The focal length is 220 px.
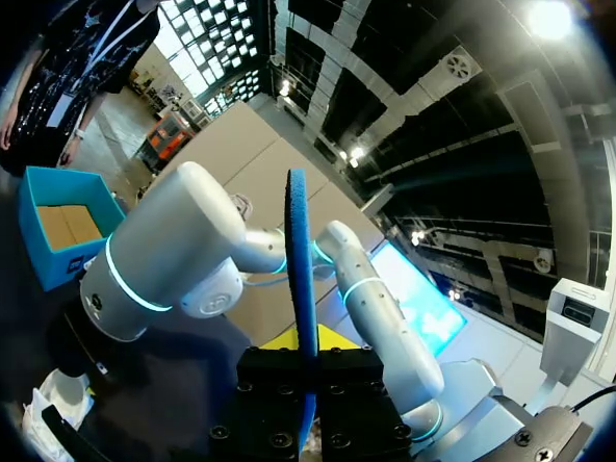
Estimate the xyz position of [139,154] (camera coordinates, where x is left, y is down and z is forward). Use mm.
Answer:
(3264, -1532, 3169)

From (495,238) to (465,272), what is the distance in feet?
8.42

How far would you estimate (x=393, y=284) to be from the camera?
1.71 metres

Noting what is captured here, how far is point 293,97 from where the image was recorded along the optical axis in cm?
775.8

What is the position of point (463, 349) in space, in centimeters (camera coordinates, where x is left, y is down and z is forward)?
(-163.4, 121.9, 163.0)

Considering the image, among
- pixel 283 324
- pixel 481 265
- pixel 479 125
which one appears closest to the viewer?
pixel 283 324

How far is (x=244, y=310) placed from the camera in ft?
6.68

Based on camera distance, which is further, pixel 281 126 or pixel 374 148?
pixel 281 126

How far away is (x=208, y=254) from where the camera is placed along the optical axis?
15.9cm

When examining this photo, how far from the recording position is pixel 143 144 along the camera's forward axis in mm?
3136

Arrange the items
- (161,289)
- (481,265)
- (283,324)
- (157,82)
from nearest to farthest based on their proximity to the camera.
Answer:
(161,289) < (283,324) < (157,82) < (481,265)

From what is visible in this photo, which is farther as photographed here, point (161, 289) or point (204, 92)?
point (204, 92)

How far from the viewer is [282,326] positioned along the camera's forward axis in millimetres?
2057

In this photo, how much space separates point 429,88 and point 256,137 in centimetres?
413.9

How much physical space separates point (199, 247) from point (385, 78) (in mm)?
5959

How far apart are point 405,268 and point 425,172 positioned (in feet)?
17.30

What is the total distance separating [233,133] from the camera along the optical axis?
7.313 feet

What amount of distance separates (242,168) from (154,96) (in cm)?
699.7

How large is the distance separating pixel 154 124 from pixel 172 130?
3.22 meters

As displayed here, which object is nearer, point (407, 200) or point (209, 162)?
point (209, 162)

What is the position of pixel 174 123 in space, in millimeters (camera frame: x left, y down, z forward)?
(2426, -1985, 3114)

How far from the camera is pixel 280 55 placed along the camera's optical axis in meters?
6.06

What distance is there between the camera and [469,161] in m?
4.13
